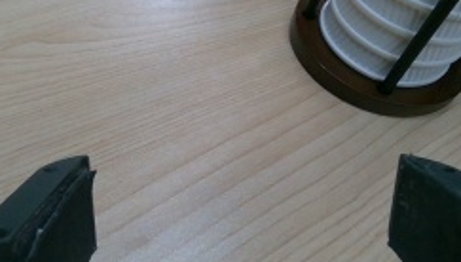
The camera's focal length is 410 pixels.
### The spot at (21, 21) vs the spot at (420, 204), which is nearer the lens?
It looks like the spot at (420, 204) is nearer.

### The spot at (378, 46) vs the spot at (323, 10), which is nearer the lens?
It looks like the spot at (378, 46) is nearer.

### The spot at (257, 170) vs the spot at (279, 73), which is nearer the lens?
It looks like the spot at (257, 170) is nearer.

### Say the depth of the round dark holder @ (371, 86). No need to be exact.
Close to 22 centimetres.

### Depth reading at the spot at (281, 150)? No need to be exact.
The depth is 20 centimetres.

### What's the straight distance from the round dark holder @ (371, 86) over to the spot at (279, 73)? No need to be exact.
approx 5 centimetres

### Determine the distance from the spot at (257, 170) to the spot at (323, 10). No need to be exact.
Around 11 centimetres, point to point.

